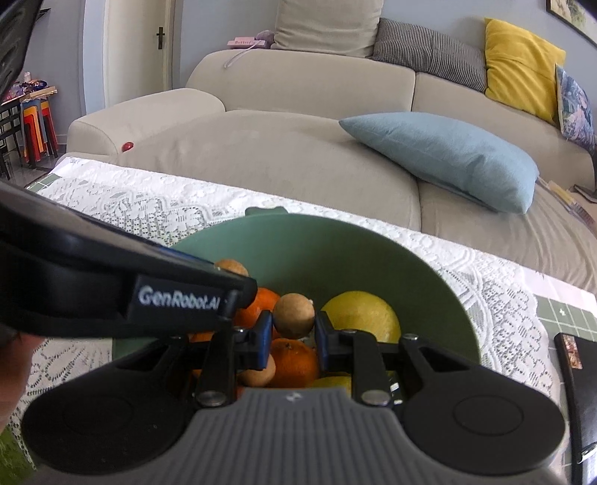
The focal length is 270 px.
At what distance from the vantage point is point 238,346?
9.2cm

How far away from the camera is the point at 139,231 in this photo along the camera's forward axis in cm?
31.8

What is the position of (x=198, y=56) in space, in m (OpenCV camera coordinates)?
(-0.516, -1.050, 1.180)

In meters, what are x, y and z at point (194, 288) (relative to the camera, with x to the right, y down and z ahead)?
(-0.027, 0.010, 0.071)

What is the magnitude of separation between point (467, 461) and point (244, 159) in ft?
1.80

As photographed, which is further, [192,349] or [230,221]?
[230,221]

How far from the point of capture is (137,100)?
78.2cm

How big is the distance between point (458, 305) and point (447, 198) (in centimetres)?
41.7

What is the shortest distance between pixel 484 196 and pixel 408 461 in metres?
0.54

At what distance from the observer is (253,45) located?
1.01 metres

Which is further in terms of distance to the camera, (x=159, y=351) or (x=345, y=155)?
(x=345, y=155)

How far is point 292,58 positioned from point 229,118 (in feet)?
1.49

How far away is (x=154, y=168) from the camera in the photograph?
50.5 centimetres

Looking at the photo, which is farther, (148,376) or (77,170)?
(77,170)

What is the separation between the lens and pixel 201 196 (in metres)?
0.40

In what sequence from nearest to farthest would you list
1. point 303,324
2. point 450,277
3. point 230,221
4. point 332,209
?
point 303,324 < point 230,221 < point 450,277 < point 332,209

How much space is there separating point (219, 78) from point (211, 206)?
3.202 feet

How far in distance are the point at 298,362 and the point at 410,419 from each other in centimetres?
12.1

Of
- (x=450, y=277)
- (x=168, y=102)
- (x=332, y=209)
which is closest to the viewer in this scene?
(x=450, y=277)

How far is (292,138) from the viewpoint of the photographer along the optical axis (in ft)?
2.02

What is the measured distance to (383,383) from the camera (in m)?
0.06

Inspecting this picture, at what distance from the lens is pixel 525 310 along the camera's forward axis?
0.836ft

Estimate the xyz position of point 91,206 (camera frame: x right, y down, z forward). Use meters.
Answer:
(-0.327, -0.073, 0.361)
